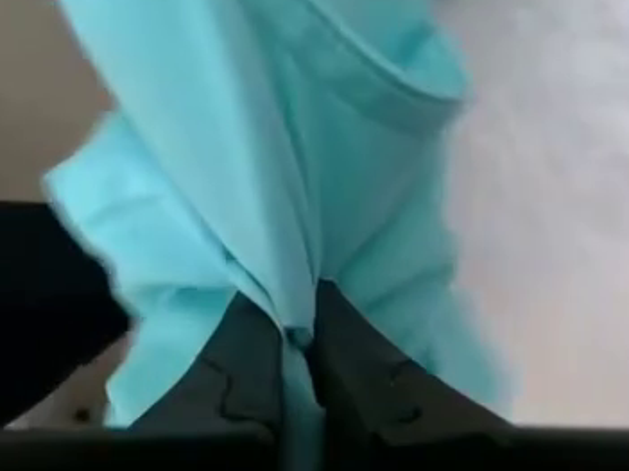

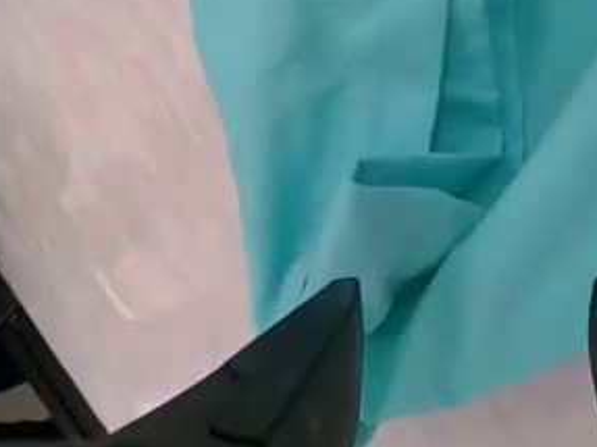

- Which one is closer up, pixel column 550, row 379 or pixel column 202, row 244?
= pixel column 550, row 379
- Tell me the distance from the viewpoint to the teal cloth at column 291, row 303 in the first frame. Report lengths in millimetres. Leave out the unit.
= 95
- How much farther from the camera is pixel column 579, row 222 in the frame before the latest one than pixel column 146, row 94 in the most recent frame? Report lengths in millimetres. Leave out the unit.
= 79
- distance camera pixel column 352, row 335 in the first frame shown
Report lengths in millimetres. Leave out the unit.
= 83
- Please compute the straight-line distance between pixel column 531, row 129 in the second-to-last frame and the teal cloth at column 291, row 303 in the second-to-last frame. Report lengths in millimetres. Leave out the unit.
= 277
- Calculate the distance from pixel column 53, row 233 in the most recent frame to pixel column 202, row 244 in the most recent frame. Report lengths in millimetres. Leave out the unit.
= 70
